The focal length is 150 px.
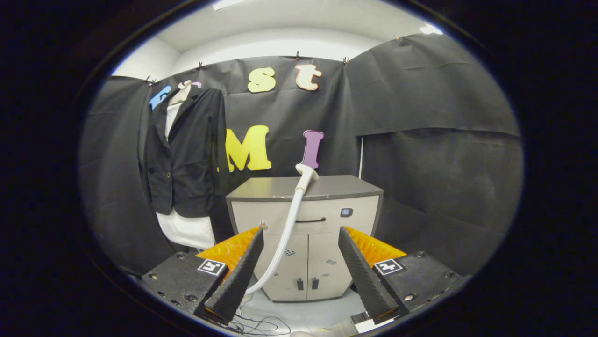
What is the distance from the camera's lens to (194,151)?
0.475 meters

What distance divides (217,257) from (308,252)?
0.526m

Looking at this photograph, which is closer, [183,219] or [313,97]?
[183,219]

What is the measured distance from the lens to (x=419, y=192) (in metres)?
0.544

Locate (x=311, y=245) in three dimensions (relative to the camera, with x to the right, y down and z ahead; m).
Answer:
(0.032, 0.321, 0.496)

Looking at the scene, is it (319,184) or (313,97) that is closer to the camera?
(319,184)

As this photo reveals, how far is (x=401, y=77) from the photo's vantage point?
0.466 meters

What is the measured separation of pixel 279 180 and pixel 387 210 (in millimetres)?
651

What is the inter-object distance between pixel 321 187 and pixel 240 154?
609mm

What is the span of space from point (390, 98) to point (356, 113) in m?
0.329

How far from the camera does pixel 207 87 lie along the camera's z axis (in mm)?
796

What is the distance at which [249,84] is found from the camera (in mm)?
840

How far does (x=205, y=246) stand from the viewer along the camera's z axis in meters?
0.462

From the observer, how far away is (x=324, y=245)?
50.1 centimetres

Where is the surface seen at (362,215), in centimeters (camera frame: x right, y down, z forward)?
(20.8, 18.1, 48.2)

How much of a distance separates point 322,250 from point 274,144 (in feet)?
2.415

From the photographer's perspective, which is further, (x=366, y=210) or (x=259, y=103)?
(x=259, y=103)

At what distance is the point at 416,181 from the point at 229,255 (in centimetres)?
76.2

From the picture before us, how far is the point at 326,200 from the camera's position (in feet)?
1.508

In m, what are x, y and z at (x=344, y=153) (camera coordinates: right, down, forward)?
(0.278, -0.128, 0.986)

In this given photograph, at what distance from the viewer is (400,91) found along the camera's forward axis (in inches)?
20.04
